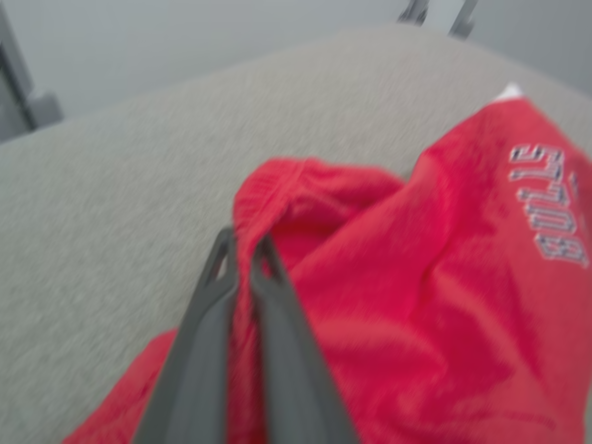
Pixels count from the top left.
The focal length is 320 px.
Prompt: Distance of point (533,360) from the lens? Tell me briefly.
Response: The distance from the camera to point (533,360) is 0.124 meters.

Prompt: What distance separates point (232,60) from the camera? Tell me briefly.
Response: The camera sees point (232,60) at a depth of 0.631 meters.

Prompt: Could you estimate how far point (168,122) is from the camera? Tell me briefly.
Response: Seen from the camera, point (168,122) lies at a depth of 0.229 meters.

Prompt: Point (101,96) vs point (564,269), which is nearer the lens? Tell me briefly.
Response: Measured from the camera, the closer of point (101,96) and point (564,269) is point (564,269).

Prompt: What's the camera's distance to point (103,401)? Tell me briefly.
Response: The z-distance from the camera to point (103,401) is 0.108 meters.

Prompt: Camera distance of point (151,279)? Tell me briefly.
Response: In camera coordinates, point (151,279) has a depth of 0.144 meters.

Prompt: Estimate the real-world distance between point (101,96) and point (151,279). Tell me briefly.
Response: The estimated distance from point (151,279) to point (101,96) is 0.485 meters.

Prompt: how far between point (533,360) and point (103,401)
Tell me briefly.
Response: The real-world distance between point (533,360) and point (103,401) is approximately 0.156 meters.

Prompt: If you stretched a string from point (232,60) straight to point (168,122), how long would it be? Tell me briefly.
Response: Between point (232,60) and point (168,122), the distance is 0.477 meters.

